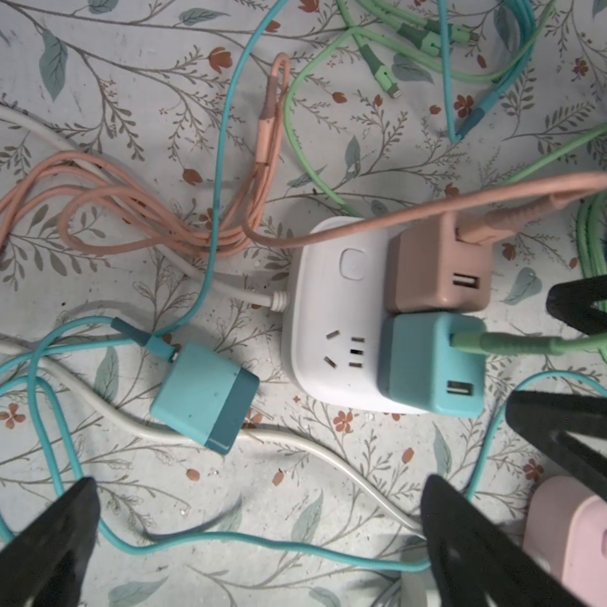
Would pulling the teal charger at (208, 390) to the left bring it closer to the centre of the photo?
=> No
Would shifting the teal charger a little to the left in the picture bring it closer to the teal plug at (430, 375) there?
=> No
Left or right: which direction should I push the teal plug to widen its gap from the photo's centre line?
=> Right
